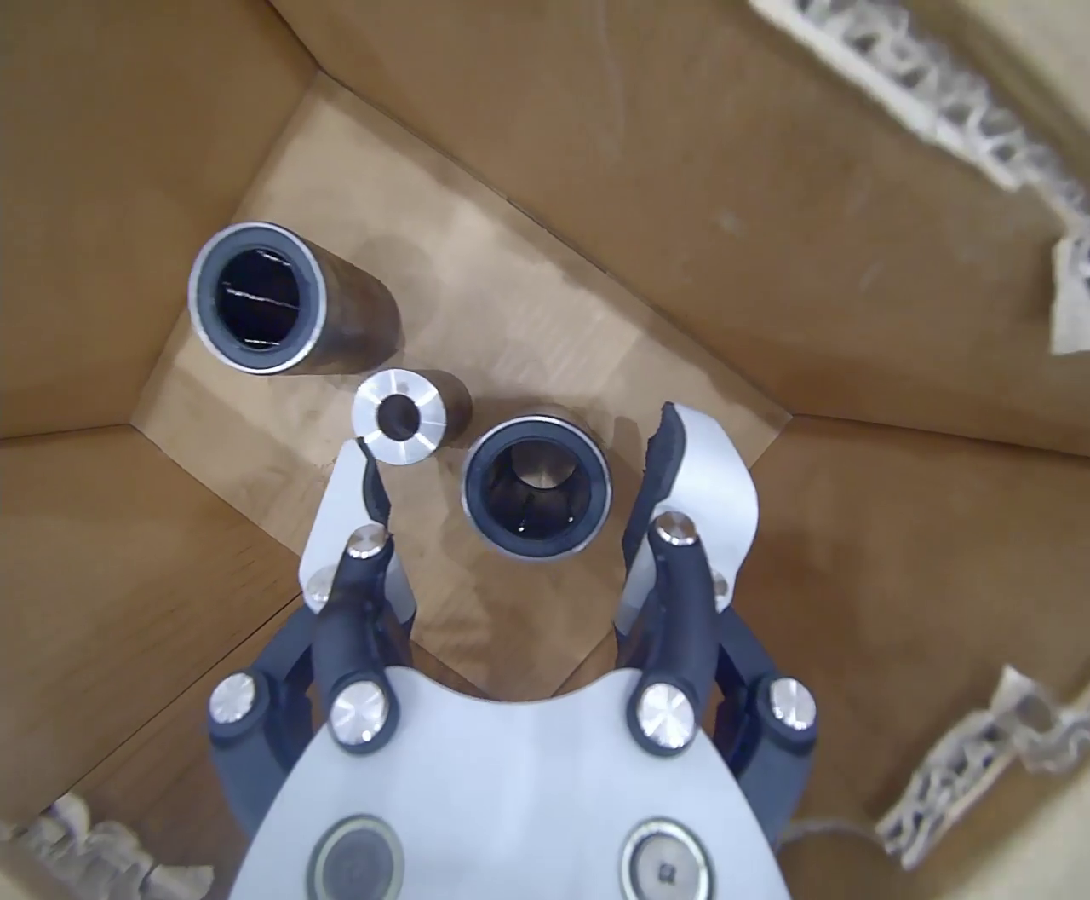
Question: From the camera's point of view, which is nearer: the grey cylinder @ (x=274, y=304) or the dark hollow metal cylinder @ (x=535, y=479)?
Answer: the grey cylinder

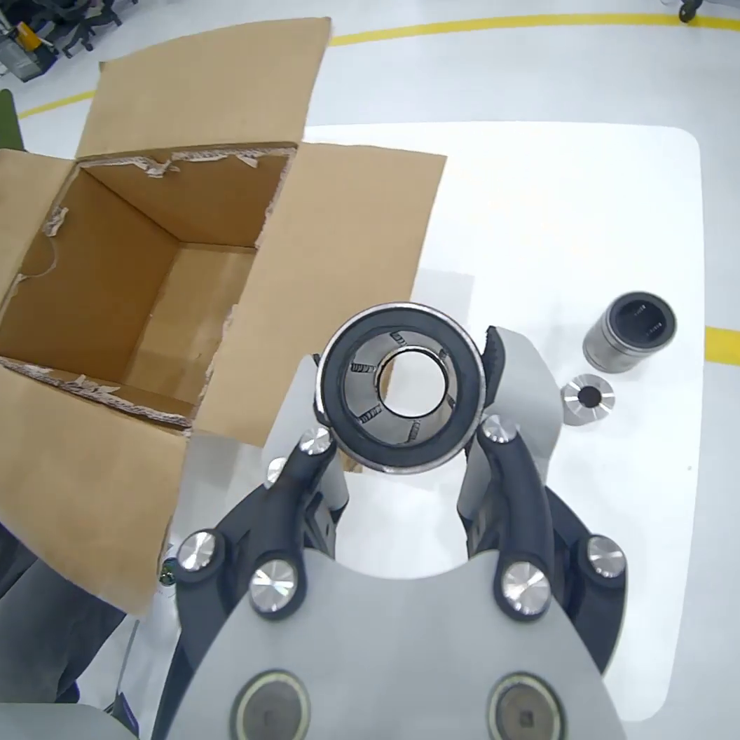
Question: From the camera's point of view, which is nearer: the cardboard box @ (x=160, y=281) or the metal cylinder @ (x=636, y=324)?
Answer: the metal cylinder

